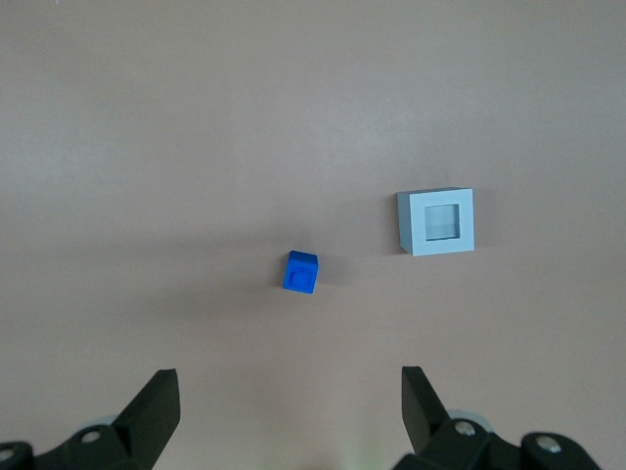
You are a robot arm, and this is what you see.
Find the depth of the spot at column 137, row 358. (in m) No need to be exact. Around 0.65 meters.
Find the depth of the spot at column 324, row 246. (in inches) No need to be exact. Around 25 inches.
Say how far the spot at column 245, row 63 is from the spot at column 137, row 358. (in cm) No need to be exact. Around 52 centimeters.
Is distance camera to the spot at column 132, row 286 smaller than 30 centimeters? No.
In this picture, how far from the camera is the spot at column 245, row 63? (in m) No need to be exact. Around 0.58 meters.
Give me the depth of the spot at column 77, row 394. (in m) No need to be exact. Around 0.66 meters.
